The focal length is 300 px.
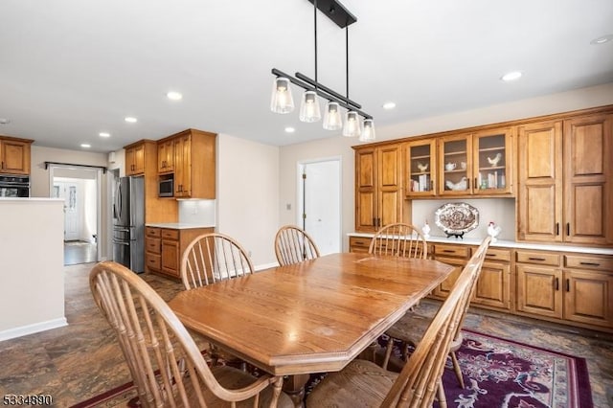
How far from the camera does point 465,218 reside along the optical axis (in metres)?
3.70

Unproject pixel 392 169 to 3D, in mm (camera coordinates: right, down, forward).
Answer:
(1159, -473, 4023)

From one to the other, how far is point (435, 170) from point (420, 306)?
1649 millimetres

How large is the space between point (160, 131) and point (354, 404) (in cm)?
476

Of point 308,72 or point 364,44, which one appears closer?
point 364,44

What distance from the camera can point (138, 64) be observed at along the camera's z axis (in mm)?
2463

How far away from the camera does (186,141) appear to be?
468cm

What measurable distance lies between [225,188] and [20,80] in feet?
8.82

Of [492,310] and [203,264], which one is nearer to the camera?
[203,264]

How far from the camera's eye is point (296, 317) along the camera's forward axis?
1187mm

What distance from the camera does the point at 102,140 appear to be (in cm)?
520

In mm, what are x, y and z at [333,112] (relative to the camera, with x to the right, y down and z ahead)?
(171, -572, 1860)

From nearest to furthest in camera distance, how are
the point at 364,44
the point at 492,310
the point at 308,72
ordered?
the point at 364,44 → the point at 308,72 → the point at 492,310

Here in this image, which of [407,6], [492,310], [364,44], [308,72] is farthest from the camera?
[492,310]

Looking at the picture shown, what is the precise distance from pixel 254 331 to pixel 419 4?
78.5 inches

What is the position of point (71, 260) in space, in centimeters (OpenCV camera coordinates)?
(-502, 122, 635)

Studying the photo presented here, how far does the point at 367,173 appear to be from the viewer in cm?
424

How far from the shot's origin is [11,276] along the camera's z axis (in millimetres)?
2736

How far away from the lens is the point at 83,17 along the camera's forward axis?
6.13ft

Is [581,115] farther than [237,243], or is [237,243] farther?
[581,115]

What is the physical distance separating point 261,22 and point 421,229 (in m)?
3.23

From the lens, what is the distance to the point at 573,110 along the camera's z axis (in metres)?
2.98

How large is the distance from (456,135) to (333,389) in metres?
3.30
